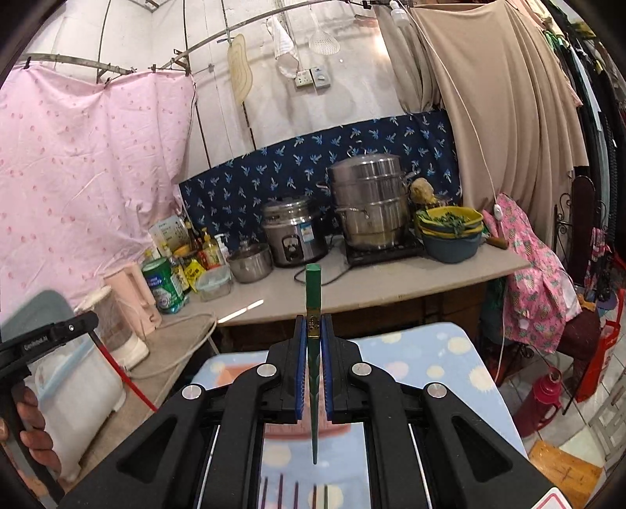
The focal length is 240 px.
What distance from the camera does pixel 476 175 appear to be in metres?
0.87

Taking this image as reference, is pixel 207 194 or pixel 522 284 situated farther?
pixel 207 194

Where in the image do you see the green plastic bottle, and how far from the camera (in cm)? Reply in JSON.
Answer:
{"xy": [162, 288], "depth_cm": 79.7}

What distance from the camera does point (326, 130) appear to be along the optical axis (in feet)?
3.30

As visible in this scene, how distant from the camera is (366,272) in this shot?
817 millimetres

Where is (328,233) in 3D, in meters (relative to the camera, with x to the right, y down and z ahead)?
(0.069, -0.150, 1.241)

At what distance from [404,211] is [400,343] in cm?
48.1

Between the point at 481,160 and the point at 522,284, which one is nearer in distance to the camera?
the point at 522,284

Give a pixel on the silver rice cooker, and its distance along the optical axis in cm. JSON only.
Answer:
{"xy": [295, 233], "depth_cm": 92.2}

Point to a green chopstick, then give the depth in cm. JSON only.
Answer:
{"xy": [313, 313], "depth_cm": 11.2}

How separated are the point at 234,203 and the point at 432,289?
101.8 cm

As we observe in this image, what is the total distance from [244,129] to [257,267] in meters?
0.77

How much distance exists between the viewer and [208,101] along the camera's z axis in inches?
41.47

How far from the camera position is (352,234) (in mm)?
849

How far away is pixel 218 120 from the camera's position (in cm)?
110.1

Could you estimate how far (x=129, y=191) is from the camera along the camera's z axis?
2.682 ft

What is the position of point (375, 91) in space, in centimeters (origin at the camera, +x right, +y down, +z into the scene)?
(31.9, -89.5, 100.5)

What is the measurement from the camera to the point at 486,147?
80.4 centimetres

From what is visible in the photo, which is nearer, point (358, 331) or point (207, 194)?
point (358, 331)

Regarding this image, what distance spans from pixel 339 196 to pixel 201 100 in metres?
1.05
